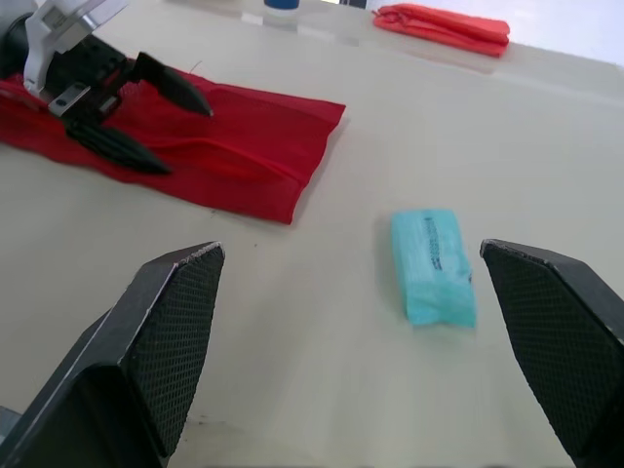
Looking at the spot at [145, 145] and the spot at [118, 414], the camera sits closer to the spot at [118, 414].
The 3D distance between the spot at [145, 145] and the spot at [118, 414] comes to 0.273 m.
From the viewpoint of this photo, the spot at [521, 337] is 0.084 m away.
Seen from the camera, of the spot at [189, 177] and the spot at [573, 401] the further one is the spot at [189, 177].
The estimated depth of the spot at [529, 384] from the camera is 0.080 m.
Judging by eye, the spot at [182, 329] is 0.073 m from the camera.
